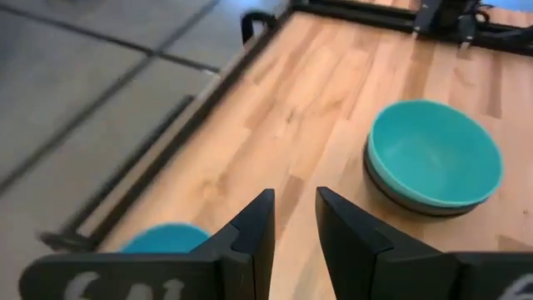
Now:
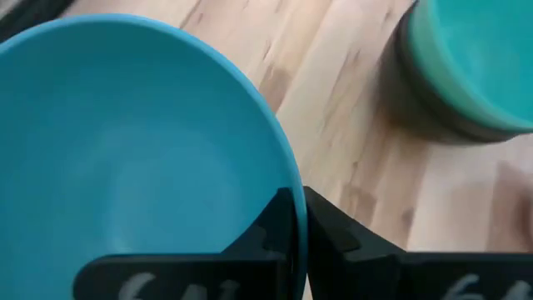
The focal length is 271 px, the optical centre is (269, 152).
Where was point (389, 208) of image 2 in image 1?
hidden
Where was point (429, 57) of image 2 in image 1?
[378, 166]
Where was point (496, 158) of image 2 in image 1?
[496, 232]
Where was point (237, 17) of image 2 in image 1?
[269, 149]
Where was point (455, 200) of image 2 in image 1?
hidden
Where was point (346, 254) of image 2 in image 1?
on the gripper
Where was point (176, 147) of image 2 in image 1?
hidden
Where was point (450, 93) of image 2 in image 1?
[395, 187]
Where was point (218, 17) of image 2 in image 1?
[257, 151]
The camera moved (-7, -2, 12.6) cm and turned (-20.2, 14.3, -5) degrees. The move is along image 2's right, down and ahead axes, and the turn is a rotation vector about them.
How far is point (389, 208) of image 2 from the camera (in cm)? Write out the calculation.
Match in image 1: hidden, so can't triangulate
Depth ≈ 27.2 cm
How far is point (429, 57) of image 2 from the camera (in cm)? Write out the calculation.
Match in image 1: (378, 166)
Lens distortion: small
Without the rotation = (378, 166) rotated by (20.2, -14.3, 5) degrees = (310, 76)
Parallax in x = 310 - 429 = -119 px
Pixels from centre = 310 - 269 = 41 px
Depth = (focal length · move right - pixels from centre · move ahead) / parallax = (271 · (-7) - 41 · 12.6) / (-119) = (-1897 - 516.6) / (-119) = -2413.6 / (-119) = 20.3 cm
